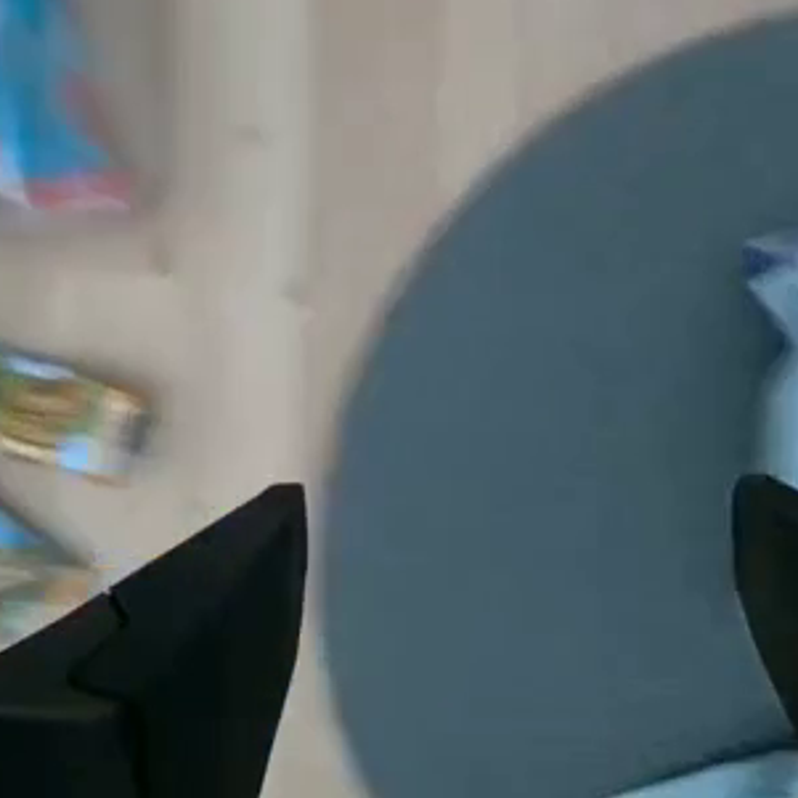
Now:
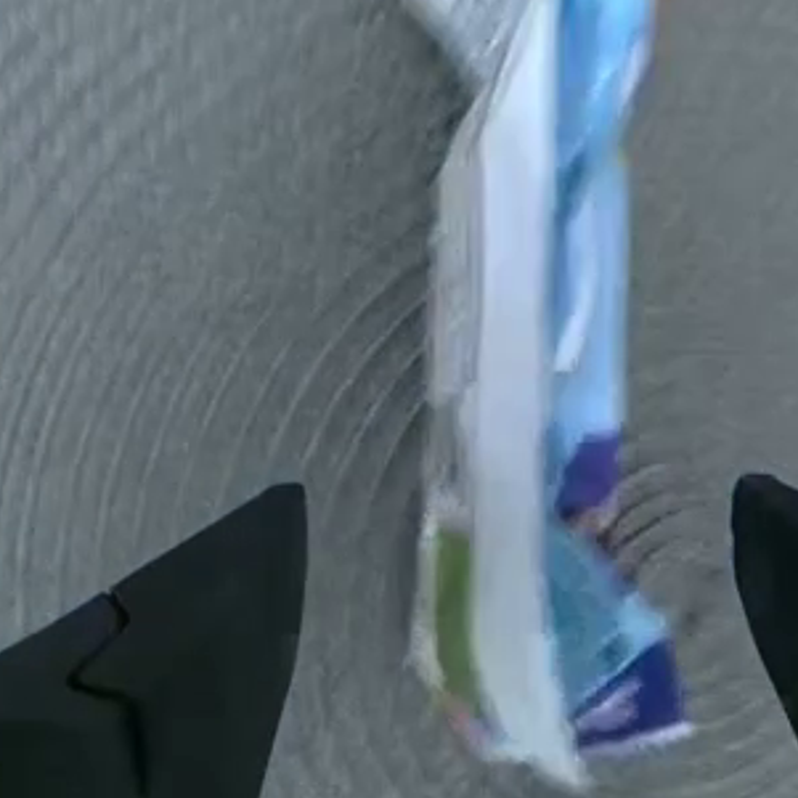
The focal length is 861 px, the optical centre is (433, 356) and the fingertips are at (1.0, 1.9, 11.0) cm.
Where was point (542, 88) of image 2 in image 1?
out of view
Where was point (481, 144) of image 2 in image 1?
[788, 385]
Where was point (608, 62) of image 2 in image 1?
out of view
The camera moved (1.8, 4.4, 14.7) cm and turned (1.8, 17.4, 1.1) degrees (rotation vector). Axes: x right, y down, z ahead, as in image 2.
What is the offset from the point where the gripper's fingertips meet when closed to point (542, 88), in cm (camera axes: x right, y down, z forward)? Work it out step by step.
Match in image 1: out of view, so can't triangulate
Depth by eye ≈ 11.6 cm
Right of the camera = (x − centre x) × depth / focal length = (542 − 433) × 11.6 / 861 = 1.5 cm
Down from the camera = (y − centre y) × depth / focal length = (88 − 356) × 11.6 / 861 = -3.6 cm
Offset = (right, down, depth) − fingertips = (1.5, -3.6, 11.6) − (1.0, 1.9, 11.0) = (0.5, -5.5, 0.6) cm
Between the fingers? no
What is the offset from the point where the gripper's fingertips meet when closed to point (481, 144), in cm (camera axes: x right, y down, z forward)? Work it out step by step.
Match in image 1: (788, 385)
Lens distortion: small
Corrected for the turn = (788, 385) rotated by (-1.8, -17.4, -1.1) degrees = (509, 405)
Shift in y = 405 − 144 = 261 px
Pixels from centre = 405 − 356 = 49 px
Depth = (focal length × move down − pixels from centre × move ahead) / shift = (861 × 4.4 − 49 × 14.7) / 261 = (3788.4 − 720.3) / 261 = 3068.1 / 261 = 11.8 cm
Right of the camera = (x − centre x) × depth / focal length = (481 − 433) × 11.8 / 861 = 0.7 cm
Down from the camera = (y − centre y) × depth / focal length = (144 − 356) × 11.8 / 861 = -2.9 cm
Offset = (right, down, depth) − fingertips = (0.7, -2.9, 11.8) − (1.0, 1.9, 11.0) = (-0.3, -4.8, 0.8) cm
Between the fingers? no
